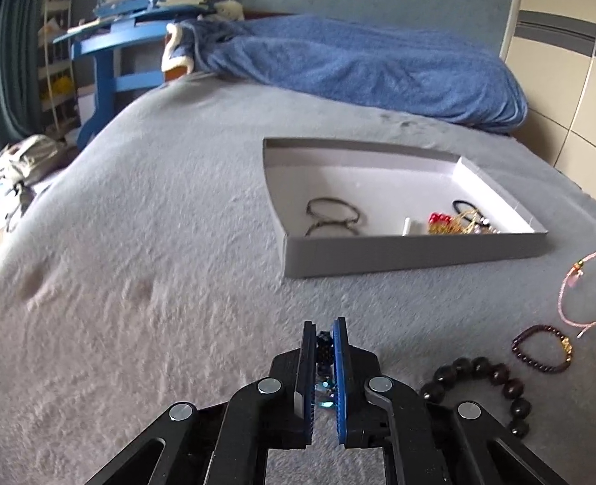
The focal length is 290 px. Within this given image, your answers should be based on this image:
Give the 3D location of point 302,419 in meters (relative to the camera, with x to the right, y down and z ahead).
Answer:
(0.000, 0.048, 0.068)

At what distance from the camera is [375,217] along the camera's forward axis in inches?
10.70

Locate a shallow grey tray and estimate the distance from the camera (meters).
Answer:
(401, 256), 0.203 meters

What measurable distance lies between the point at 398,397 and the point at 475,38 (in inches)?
89.38

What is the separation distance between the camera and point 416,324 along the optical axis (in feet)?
0.571

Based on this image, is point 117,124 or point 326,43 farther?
point 326,43

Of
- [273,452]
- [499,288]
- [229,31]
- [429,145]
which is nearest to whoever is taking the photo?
[273,452]

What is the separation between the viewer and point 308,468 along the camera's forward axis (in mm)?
101

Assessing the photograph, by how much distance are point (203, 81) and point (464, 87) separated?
2.921ft

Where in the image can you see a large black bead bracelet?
(475,387)

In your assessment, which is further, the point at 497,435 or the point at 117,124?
the point at 117,124

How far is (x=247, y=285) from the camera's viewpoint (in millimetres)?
190

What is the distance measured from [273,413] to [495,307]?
0.204 meters

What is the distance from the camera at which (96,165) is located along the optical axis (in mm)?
298

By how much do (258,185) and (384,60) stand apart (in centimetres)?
89.3

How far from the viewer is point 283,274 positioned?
0.196 metres

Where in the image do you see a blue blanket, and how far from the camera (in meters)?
[349,63], 0.837 meters

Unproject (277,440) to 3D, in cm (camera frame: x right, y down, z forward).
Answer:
(-0.7, 5.3, 6.5)

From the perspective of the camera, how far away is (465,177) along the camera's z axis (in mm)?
367

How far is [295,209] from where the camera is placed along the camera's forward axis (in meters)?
0.267

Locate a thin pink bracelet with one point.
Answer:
[590, 291]

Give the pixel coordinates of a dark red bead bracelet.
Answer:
(543, 350)
